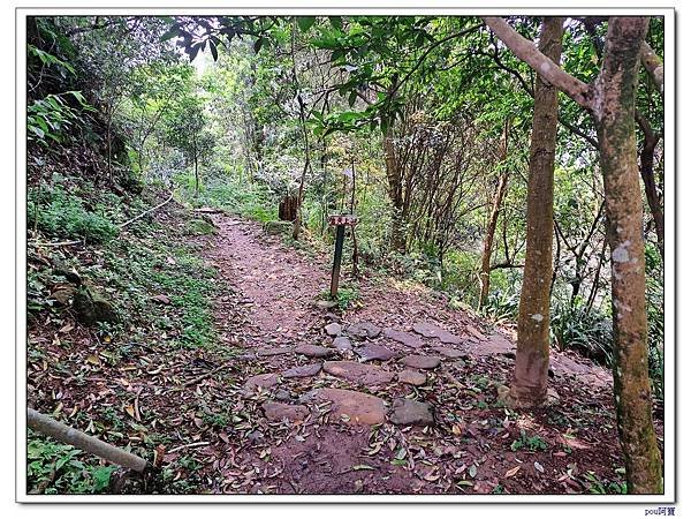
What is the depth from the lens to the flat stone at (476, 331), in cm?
444.1
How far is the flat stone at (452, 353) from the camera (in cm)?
344.6
